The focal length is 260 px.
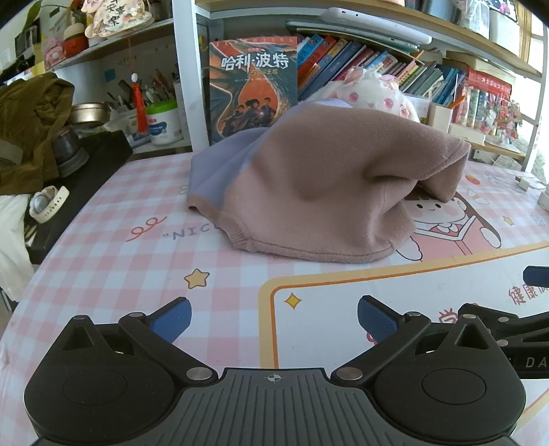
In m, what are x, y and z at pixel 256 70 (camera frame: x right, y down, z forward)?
(-0.033, -0.292, 0.383)

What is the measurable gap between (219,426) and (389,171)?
0.317 metres

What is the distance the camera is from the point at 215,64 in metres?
0.386

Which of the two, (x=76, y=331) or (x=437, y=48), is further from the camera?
(x=437, y=48)

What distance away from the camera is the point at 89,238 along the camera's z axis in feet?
0.967

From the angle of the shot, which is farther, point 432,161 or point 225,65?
point 225,65

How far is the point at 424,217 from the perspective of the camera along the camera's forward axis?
0.310 metres

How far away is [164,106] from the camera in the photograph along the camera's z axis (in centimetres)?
48.5

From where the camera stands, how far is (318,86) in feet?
1.545

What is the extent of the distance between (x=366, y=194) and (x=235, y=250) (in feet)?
0.551

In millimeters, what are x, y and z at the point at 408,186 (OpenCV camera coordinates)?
(168, -63, 290)

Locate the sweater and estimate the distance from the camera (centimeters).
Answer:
(326,182), 30.9 centimeters

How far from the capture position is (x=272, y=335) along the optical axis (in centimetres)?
19.7

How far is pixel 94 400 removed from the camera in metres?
0.040

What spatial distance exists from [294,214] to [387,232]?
0.364ft

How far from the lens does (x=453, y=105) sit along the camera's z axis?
44.0 cm

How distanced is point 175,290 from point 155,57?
28.38 inches

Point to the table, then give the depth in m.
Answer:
[103,261], 0.261 m

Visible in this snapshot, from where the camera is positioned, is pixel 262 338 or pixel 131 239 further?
pixel 131 239
